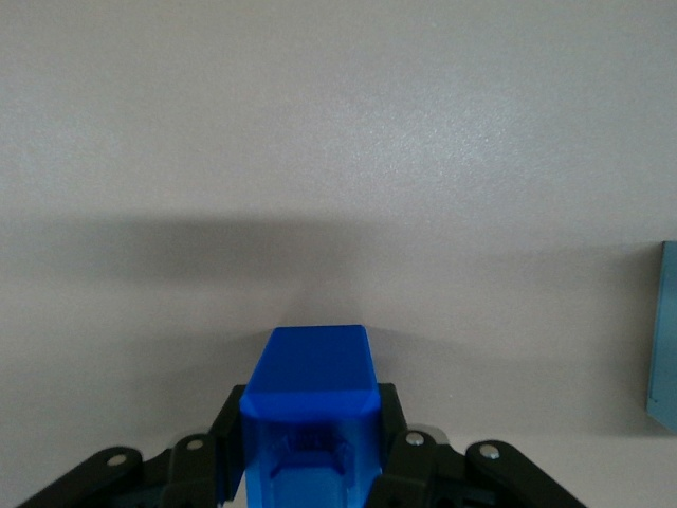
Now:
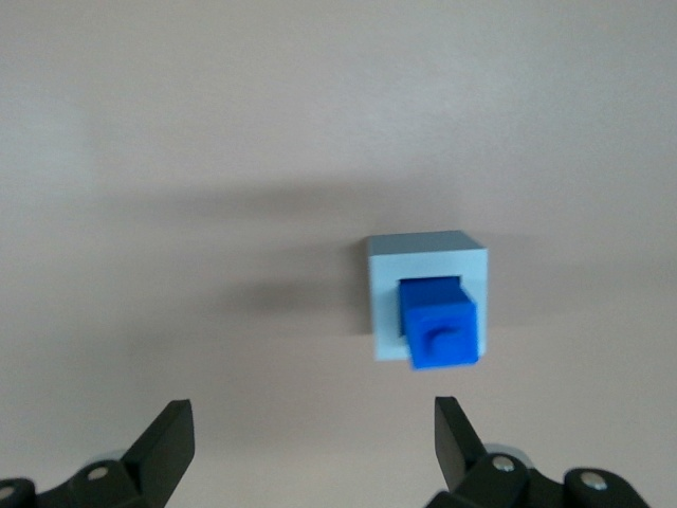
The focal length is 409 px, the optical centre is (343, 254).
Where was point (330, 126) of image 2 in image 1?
[629, 0]
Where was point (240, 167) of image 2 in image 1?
[428, 67]
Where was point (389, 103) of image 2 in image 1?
out of view
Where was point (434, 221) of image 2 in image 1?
out of view
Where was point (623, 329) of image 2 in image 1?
out of view
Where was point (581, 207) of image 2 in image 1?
out of view
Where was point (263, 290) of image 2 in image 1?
[434, 336]
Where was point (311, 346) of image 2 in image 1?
hidden
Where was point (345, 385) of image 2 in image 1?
out of view
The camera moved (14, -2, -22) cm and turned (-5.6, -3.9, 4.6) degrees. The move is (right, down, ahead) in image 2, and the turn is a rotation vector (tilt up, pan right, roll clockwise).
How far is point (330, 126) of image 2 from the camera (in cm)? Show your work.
Match in image 1: (629, 0)
Lens distortion: small
Corrected for the turn = (629, 0) rotated by (5.6, 3.9, -4.6) degrees = (670, -102)
Parallax in x = 670 - 330 = 340 px
Pixels from centre = 670 - 343 = 327 px
Depth = (focal length * move right - pixels from centre * move ahead) / parallax = (409 * 14 - 327 * (-22)) / 340 = (5726 - (-7194)) / 340 = 12920 / 340 = 38.0 cm
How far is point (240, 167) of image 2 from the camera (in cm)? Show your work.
Match in image 1: (428, 67)
Lens distortion: small
Corrected for the turn = (428, 67) rotated by (5.6, 3.9, -4.6) degrees = (445, 5)
Parallax in x = 445 - 240 = 205 px
Pixels from centre = 445 - 343 = 102 px
Depth = (focal length * move right - pixels from centre * move ahead) / parallax = (409 * 14 - 102 * (-22)) / 205 = (5726 - (-2244)) / 205 = 7970 / 205 = 38.9 cm
